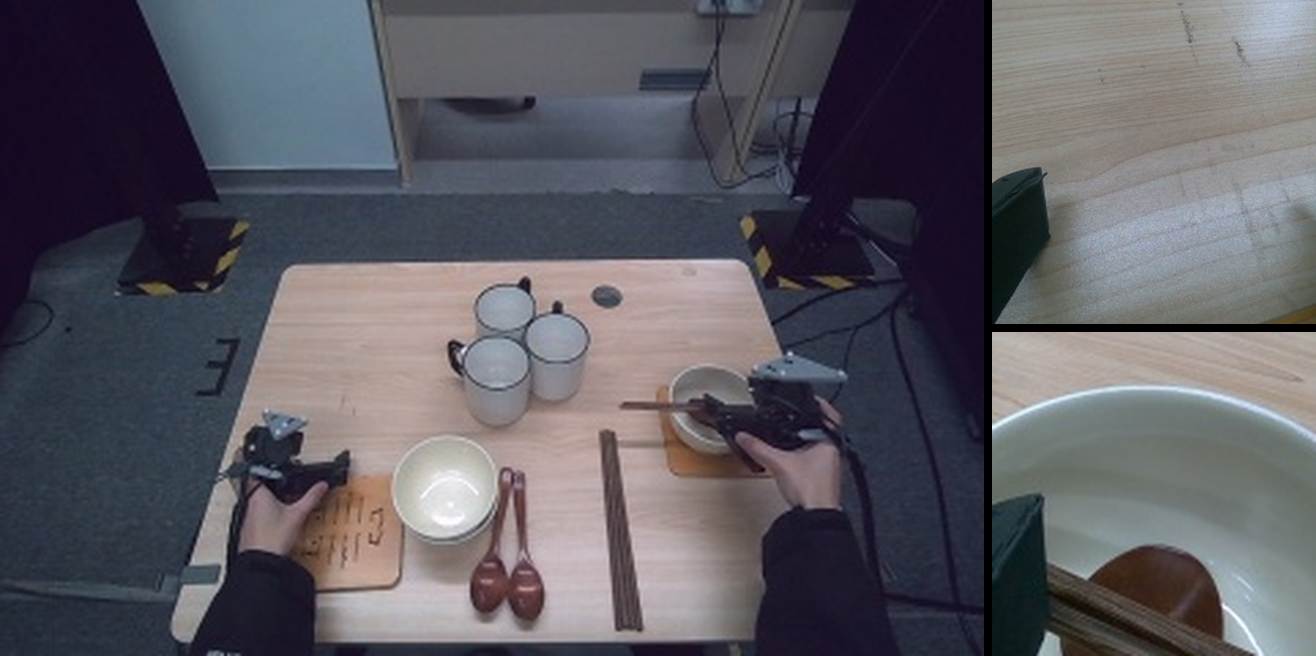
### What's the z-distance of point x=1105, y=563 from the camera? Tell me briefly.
Looks like 17.6 centimeters.

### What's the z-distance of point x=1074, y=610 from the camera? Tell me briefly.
Looks like 9.7 centimeters.

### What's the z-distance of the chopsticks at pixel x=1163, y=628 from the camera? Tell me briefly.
Looks like 9.3 centimeters.

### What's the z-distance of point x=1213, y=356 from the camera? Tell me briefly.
Looks like 26.2 centimeters.

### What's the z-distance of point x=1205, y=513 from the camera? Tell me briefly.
Looks like 17.3 centimeters.

